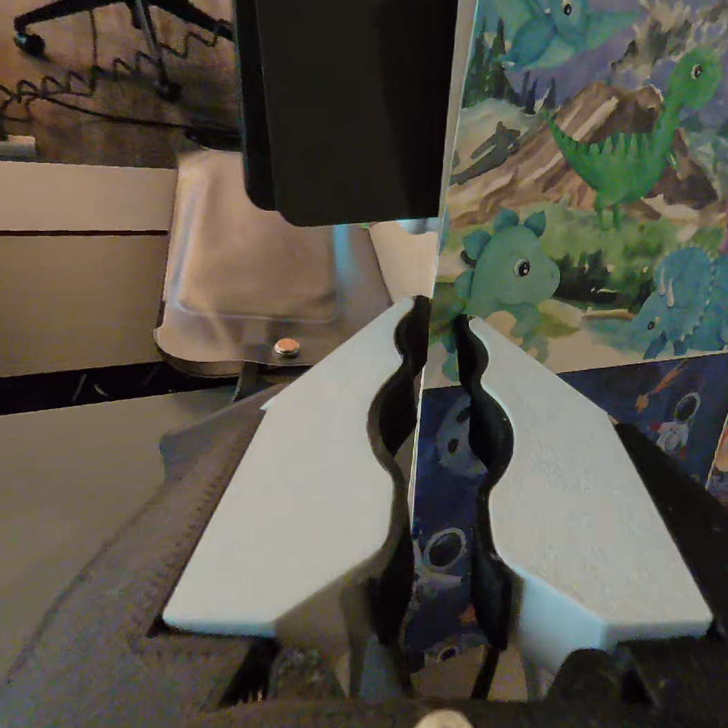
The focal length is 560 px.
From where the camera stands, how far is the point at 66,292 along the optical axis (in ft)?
0.971

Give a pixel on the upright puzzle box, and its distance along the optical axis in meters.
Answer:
(615, 163), 0.143 meters

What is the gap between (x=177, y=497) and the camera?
8.4 cm

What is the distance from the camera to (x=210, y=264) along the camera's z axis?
0.308 metres

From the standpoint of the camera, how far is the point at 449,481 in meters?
0.172

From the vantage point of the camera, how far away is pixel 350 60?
0.119 metres

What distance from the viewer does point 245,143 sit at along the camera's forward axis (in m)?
0.123

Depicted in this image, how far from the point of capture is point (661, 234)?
0.161 meters

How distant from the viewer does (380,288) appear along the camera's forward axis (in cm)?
34.2
